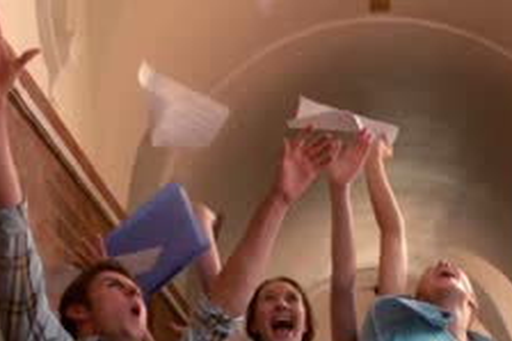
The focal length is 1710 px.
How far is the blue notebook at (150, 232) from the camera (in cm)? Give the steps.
Edge pixels: (108, 257), (186, 192)
True span ≈ 28.5 cm
Span in the image = √((186 - 108)² + (257 - 192)²) = 102 px
Distance from the camera = focal length × true span / span in the image = 1710 × 28.5 / 102 = 477.8 cm
